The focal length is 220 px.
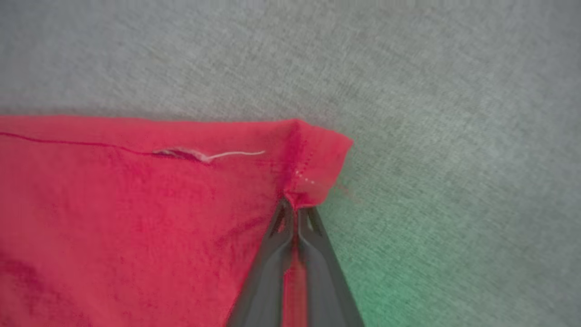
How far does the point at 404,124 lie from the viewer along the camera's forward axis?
0.107m

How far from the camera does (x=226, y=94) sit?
0.111 metres

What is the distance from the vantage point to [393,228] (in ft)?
0.349

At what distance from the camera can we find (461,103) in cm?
10.5

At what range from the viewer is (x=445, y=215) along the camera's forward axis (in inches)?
4.16

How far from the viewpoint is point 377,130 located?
0.351 feet

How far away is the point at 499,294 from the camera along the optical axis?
0.103 meters

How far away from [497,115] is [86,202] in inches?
7.88

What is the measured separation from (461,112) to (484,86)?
0.017 metres

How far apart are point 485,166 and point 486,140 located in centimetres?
1.3

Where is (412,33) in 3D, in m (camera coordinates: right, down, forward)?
(0.059, -0.063, 0.105)

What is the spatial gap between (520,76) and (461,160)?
2.00 inches

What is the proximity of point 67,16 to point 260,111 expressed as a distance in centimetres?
12.2

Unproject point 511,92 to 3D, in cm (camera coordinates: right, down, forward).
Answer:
(10.7, -3.4, 10.3)

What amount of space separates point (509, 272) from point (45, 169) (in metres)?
0.234

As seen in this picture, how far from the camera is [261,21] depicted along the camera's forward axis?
4.30 inches

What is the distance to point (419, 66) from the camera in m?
0.106

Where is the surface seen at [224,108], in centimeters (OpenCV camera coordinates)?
(-3.3, -2.7, 11.2)
